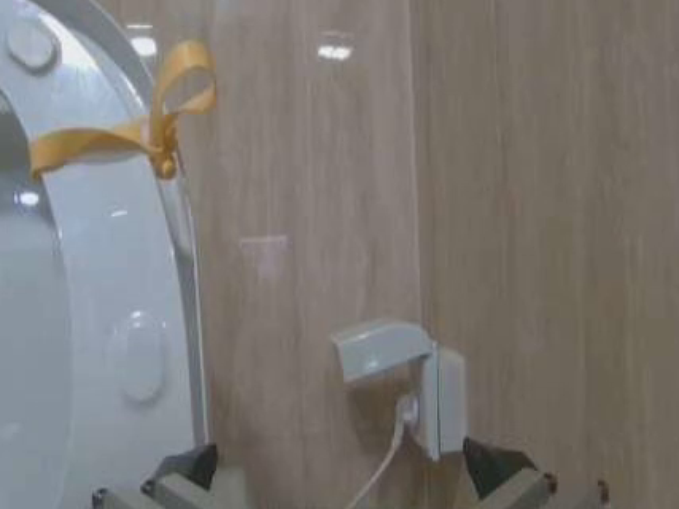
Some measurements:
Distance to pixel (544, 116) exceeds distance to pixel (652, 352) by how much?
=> 118 millimetres farther.
